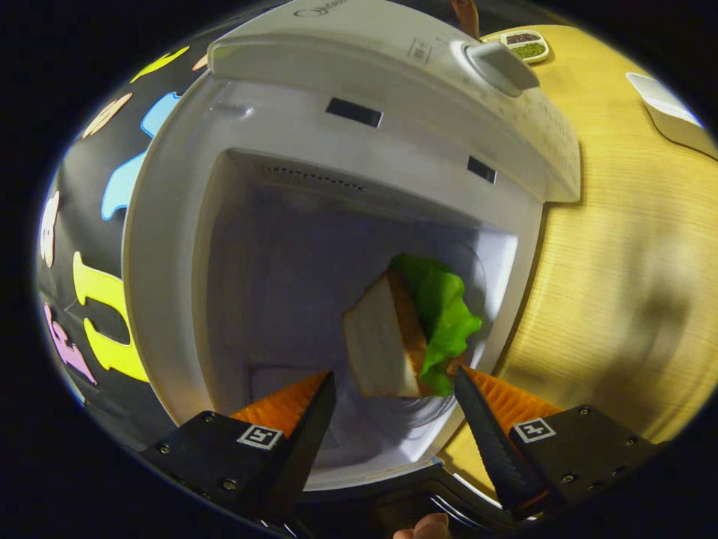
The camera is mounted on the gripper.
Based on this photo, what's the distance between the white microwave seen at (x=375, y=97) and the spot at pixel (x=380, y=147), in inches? About 1.0 inches apart.
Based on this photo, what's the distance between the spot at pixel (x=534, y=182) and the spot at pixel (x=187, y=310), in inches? About 7.7 inches apart.
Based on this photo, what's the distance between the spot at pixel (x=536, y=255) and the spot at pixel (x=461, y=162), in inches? About 4.7 inches apart.
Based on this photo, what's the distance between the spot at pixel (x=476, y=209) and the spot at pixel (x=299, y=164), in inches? About 3.6 inches apart.
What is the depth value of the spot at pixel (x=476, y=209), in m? I'd estimate 0.113 meters.
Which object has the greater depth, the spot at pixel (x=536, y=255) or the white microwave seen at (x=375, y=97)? The spot at pixel (x=536, y=255), it's more distant.
